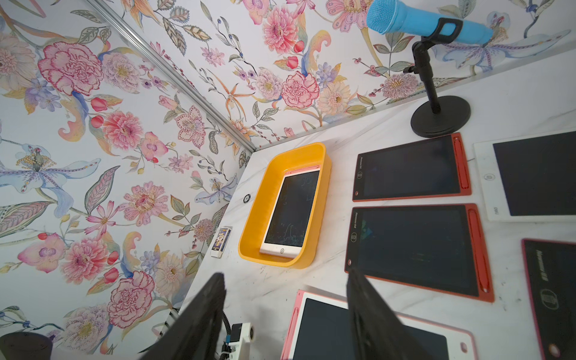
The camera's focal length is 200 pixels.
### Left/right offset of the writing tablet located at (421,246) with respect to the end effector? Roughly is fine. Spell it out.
Right ten inches.

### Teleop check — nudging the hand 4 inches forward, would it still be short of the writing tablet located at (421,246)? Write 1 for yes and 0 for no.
1

